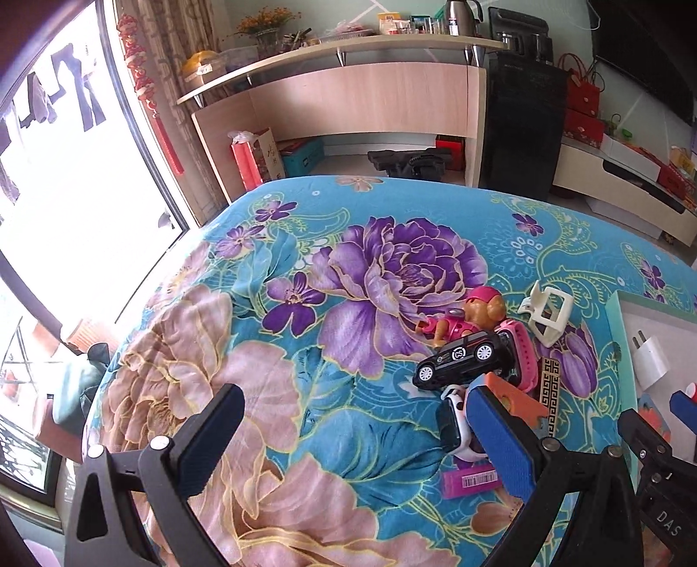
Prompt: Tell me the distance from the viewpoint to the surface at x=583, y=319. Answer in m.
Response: Somewhere near 0.21 metres.

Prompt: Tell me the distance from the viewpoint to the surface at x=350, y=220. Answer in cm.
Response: Around 34 centimetres.

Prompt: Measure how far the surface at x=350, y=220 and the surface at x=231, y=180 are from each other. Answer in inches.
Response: Close to 48 inches.

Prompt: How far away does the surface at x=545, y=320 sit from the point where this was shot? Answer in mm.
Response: The depth is 189 millimetres.

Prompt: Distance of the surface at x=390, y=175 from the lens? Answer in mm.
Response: It's roughly 1152 millimetres from the lens.

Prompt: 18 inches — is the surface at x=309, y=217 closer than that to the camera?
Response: Yes.

